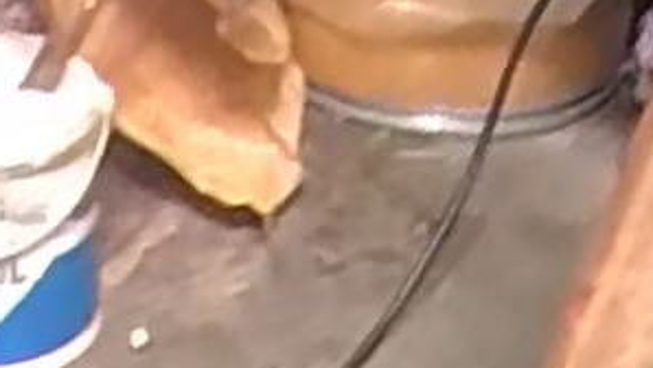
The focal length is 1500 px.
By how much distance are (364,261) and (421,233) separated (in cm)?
4.9

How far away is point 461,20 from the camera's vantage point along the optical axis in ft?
3.707

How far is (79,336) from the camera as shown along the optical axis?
3.231 feet

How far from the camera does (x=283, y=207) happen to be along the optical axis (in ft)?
3.614

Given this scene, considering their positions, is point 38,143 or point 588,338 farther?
point 38,143

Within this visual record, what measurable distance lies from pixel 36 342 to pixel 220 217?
19.9 centimetres

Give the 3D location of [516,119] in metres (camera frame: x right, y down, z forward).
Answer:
(0.139, -0.047, 1.132)

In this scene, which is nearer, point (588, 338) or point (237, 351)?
point (588, 338)

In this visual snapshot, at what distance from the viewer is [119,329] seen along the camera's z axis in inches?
39.53

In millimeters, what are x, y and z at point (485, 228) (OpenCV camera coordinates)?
(113, 33, 1095)

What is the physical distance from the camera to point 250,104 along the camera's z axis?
3.830 ft

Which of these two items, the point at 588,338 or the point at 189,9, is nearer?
the point at 588,338

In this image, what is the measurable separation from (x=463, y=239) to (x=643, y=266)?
58.5cm

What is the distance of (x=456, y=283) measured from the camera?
105.9 centimetres

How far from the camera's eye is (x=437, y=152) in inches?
45.89

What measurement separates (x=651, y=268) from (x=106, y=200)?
640 mm

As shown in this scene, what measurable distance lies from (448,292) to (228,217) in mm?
176

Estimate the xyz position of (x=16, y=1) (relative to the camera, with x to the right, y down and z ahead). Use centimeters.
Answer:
(-22.4, -13.3, 107.4)

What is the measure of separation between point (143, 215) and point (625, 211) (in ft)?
2.074

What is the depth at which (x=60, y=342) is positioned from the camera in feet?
3.203

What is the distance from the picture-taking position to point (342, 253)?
107.4 cm
